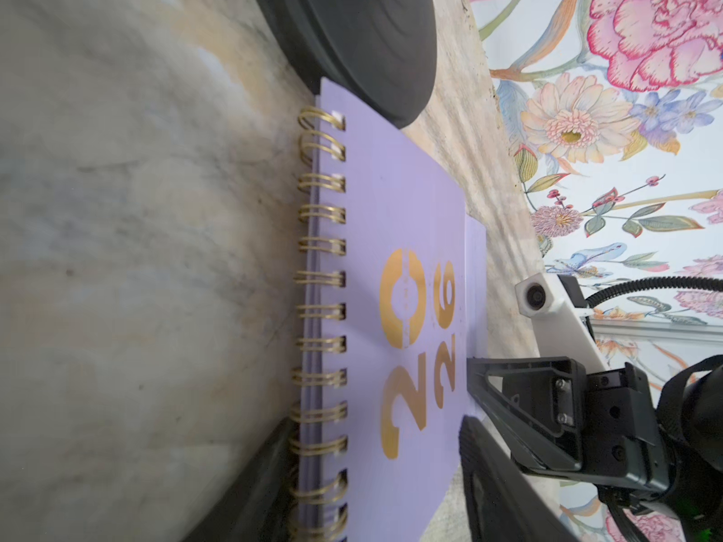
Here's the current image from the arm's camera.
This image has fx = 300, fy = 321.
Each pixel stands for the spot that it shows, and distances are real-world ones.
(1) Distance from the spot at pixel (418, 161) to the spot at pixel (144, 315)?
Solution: 12.0 cm.
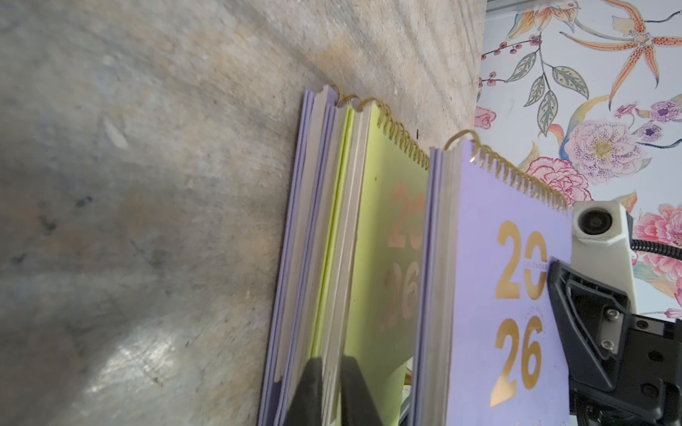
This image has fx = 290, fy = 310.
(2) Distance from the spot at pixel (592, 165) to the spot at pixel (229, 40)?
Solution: 72.1 cm.
